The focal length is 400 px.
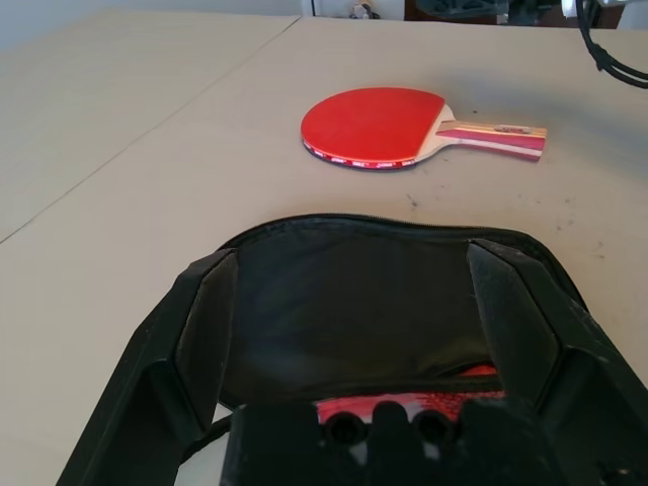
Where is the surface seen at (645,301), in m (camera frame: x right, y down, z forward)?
(0.223, 0.040, 0.275)

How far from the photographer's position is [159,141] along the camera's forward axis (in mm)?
489

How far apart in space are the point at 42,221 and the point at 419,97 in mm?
429

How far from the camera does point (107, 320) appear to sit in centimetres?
30.7

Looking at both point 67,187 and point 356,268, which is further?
point 67,187

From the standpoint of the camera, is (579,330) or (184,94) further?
(184,94)

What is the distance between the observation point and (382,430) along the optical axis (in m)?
0.06

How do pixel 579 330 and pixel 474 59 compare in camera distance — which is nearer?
pixel 579 330

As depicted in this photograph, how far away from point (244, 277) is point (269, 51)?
1.597 ft

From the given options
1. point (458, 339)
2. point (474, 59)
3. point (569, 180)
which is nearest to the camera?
point (458, 339)

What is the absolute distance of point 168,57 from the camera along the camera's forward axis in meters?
0.68

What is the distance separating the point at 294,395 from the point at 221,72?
53.5 cm

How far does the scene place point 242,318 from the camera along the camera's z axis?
0.960 feet

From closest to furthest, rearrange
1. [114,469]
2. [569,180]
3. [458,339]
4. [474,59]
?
1. [114,469]
2. [458,339]
3. [569,180]
4. [474,59]

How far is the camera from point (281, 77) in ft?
1.92

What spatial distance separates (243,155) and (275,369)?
0.873 feet

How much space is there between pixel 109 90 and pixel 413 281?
569 millimetres

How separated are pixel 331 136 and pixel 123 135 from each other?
0.27 meters

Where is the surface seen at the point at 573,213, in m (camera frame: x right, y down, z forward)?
(0.213, -0.026, 0.339)

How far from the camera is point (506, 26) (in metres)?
0.62

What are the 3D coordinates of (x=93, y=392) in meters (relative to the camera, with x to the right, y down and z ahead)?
(-0.153, 0.099, 0.265)

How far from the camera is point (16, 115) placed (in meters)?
0.58

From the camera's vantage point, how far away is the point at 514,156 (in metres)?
0.40
